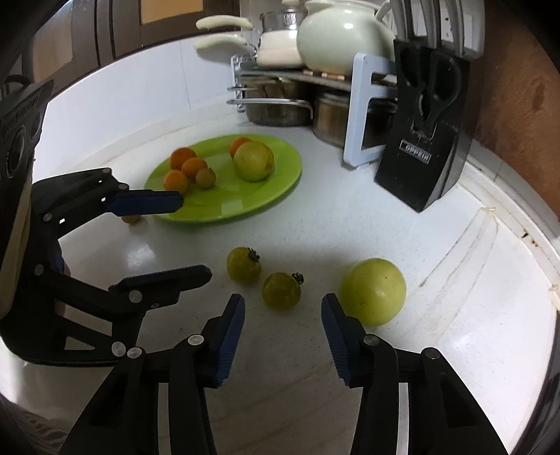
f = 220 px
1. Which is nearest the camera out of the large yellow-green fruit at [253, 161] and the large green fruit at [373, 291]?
It looks like the large green fruit is nearer.
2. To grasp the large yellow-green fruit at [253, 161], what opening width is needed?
4.9 centimetres wide.
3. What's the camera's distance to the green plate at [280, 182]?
Roughly 24.1 centimetres from the viewpoint.
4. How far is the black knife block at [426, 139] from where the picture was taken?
The depth is 18.3 centimetres.
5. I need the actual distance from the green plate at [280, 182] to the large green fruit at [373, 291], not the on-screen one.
16.2 centimetres or so.
